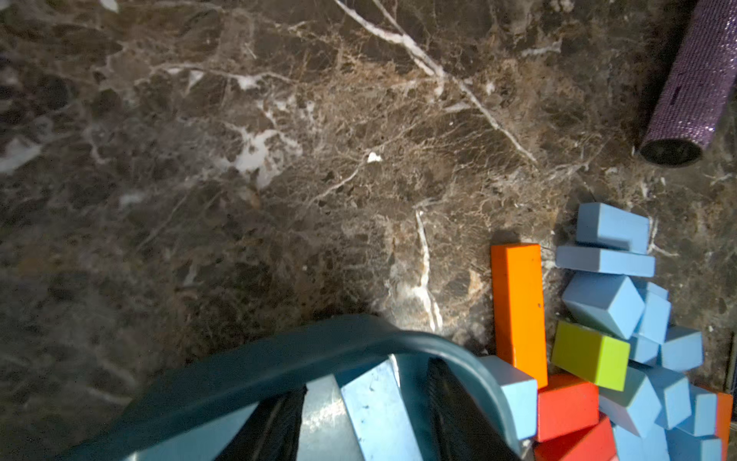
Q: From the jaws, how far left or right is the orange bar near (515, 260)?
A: Right 9.8 cm.
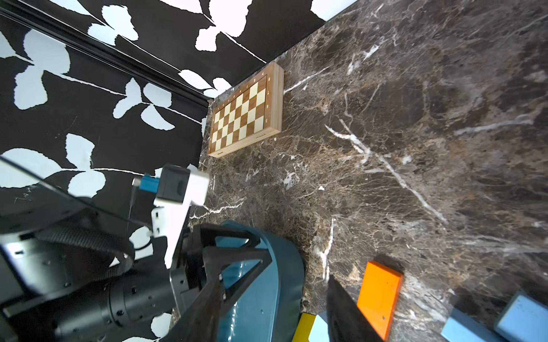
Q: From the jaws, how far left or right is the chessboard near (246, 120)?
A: Left 5.3 cm.
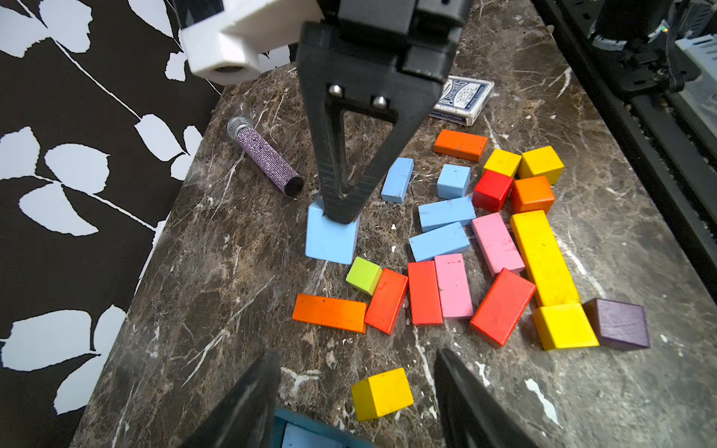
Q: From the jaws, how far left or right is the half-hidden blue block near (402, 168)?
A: Right 6.8 cm.
